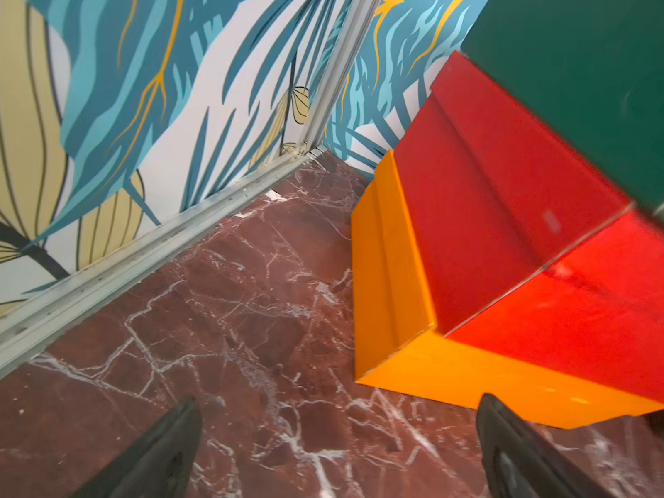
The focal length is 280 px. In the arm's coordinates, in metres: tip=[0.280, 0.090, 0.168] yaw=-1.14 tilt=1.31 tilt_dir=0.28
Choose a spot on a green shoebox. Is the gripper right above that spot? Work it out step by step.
Green shoebox: at (621, 71)
Going straight down, the gripper lands at: (225, 480)
Offset right in the picture ≈ 0.086 m
Offset up in the picture ≈ 0.119 m
Picture right, in the arm's axes = (cos(yaw), sin(yaw)) = (cos(-1.14), sin(-1.14)) = (0.418, -0.909)
Picture up, in the arm's axes = (-sin(yaw), cos(yaw)) = (0.909, 0.418)
Move = offset right × picture right + offset up × picture up = 0.086 × (0.418, -0.909) + 0.119 × (0.909, 0.418) = (0.144, -0.028) m
New position = tip + move = (0.280, 0.090) + (0.144, -0.028) = (0.424, 0.062) m
Distance to move = √(0.144² + (-0.028)²) = 0.147 m
Lined up (within 0.02 m)? 0.147 ≥ 0.02, so no
